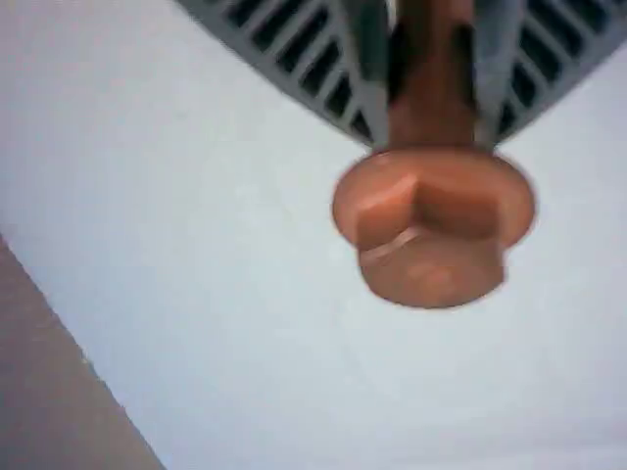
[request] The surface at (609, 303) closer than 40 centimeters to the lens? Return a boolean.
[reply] true
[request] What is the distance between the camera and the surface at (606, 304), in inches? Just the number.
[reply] 11.7
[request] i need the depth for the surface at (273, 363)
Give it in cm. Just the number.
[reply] 25.3
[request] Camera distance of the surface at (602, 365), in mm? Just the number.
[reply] 301
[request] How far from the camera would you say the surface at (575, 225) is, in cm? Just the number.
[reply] 27.8
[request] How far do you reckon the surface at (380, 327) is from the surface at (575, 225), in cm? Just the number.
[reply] 13.8
